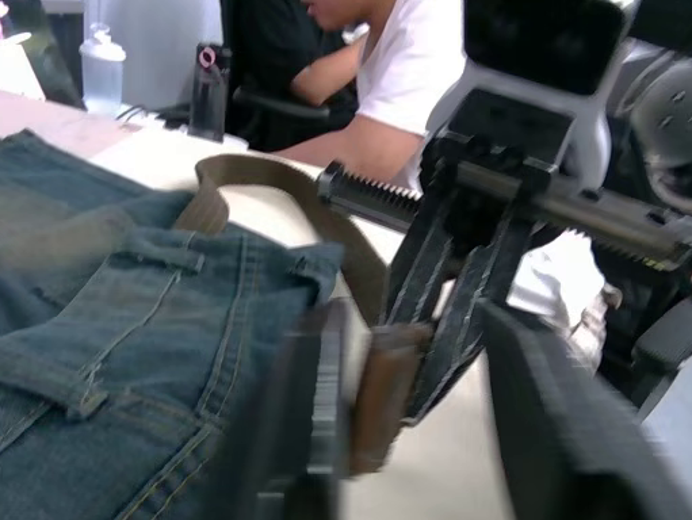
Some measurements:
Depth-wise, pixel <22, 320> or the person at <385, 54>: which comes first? pixel <22, 320>
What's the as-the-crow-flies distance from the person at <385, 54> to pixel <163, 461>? 73.5 cm
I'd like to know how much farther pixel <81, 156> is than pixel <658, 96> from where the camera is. 24.3 cm
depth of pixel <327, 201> 17.9 cm
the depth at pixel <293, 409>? 6.8 cm
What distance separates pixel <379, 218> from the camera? 17.2 cm
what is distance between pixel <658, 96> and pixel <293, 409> 26.4 cm
